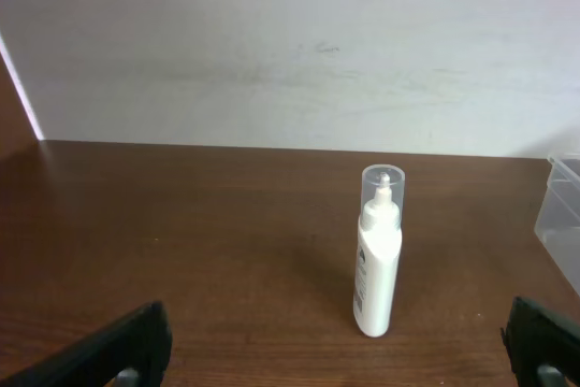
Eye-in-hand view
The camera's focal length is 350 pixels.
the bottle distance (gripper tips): 15.2 cm.
